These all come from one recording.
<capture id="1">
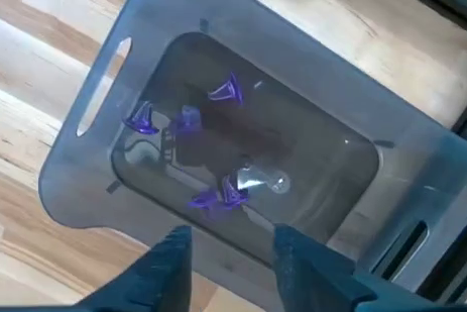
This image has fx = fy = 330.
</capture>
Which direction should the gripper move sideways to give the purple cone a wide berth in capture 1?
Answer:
Right
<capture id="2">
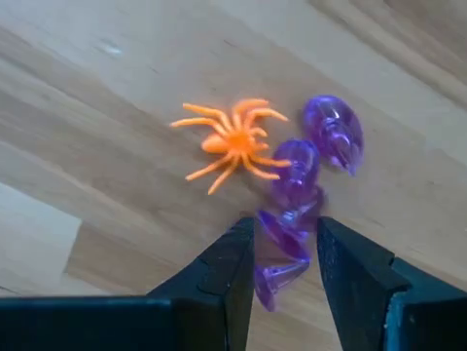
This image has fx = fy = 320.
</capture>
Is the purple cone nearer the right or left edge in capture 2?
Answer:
Right
